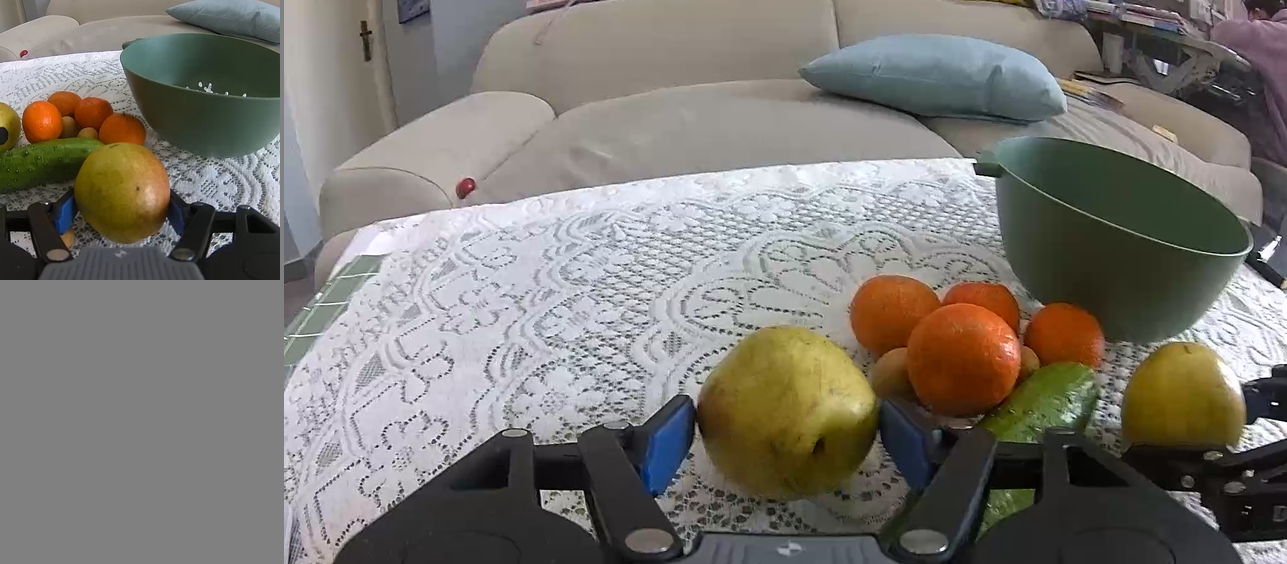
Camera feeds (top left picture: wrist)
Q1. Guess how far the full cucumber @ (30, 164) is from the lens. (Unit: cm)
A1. 16.4 centimetres

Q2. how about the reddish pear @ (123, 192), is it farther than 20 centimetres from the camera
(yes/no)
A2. no

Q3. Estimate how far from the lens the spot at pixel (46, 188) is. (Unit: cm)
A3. 18.5 centimetres

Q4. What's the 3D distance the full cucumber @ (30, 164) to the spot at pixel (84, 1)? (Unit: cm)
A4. 127.4 centimetres

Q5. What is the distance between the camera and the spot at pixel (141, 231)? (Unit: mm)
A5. 105 millimetres

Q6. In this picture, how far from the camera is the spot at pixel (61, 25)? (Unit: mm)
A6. 981 millimetres

